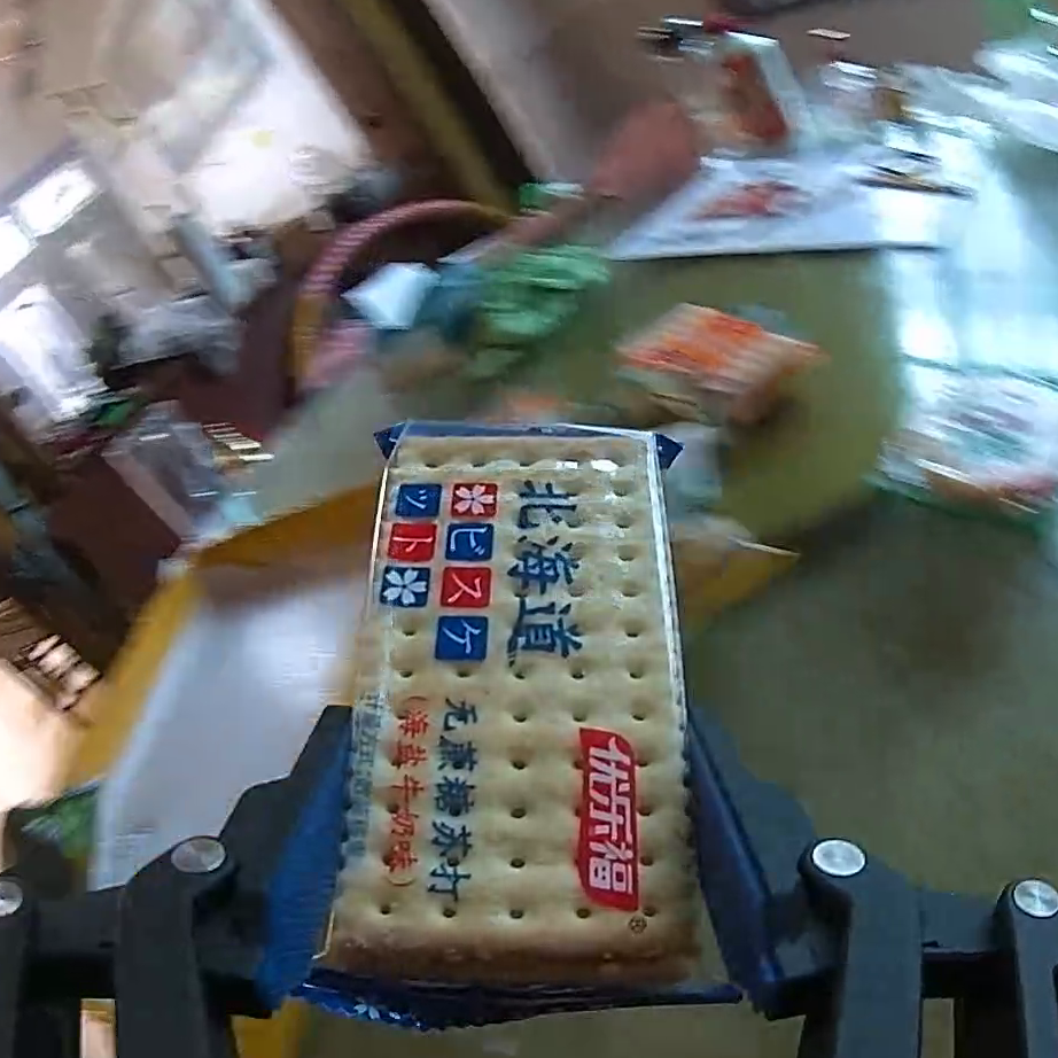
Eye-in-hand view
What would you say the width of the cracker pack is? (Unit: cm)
5.5
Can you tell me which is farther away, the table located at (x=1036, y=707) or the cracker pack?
table
